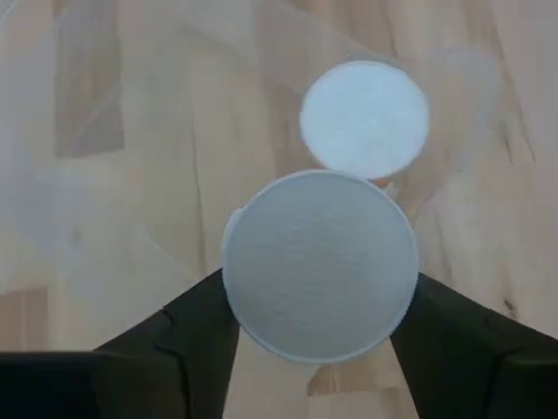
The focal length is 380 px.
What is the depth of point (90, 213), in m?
0.218
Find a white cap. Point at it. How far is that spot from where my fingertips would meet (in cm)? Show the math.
Where the fingertips would meet: at (313, 276), depth ≈ 10.9 cm
White cap: at (320, 248), depth ≈ 8.6 cm
Ahead = object depth − fingertip depth = 8.6 − 10.9 = -2.3 cm
Right of the fingertips ≈ -0.1 cm
Down from the fingertips ≈ -1.0 cm
Total distance = √(ahead² + right² + down²) = √((-2.3)² + (-0.1)² + (-1.0)²) = 2.5 cm
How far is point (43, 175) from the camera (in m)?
0.228
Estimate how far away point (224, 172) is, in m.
0.211
